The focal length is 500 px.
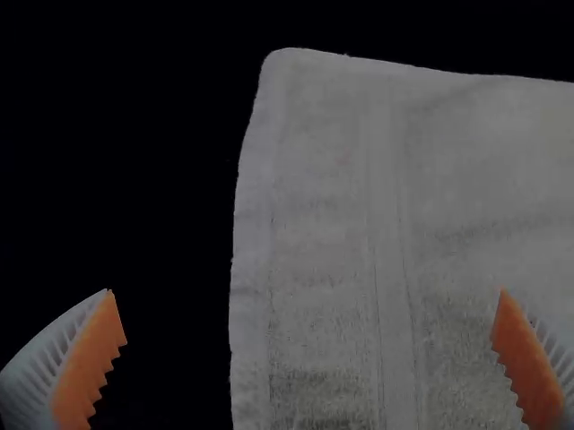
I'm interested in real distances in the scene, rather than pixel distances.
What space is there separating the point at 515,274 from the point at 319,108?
0.470 feet

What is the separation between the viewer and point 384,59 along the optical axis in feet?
1.01

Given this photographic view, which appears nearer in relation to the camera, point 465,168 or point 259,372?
point 259,372

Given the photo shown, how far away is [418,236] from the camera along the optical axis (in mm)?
247

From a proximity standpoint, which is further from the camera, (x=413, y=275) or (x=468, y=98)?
(x=468, y=98)

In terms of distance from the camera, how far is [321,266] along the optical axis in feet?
0.78

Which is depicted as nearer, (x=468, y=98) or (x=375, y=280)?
(x=375, y=280)

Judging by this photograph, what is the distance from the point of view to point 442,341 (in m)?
0.22

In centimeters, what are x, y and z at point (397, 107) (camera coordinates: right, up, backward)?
(5.0, 6.9, -28.4)

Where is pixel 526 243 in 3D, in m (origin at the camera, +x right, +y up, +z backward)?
(0.117, -0.011, -0.248)

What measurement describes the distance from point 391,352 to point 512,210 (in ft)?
0.35

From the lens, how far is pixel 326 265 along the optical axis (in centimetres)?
23.7

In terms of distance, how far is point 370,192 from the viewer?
0.26 meters

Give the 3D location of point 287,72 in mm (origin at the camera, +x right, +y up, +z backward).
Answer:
(-15, 92, -288)

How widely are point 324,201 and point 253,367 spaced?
0.09 m

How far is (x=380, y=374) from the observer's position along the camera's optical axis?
0.700 feet

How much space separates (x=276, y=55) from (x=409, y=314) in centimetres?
17.5

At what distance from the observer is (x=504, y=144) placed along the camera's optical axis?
27.5 cm

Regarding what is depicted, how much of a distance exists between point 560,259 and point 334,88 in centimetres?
16.7

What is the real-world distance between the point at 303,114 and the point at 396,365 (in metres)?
0.15

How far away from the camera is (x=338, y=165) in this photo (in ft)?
0.86
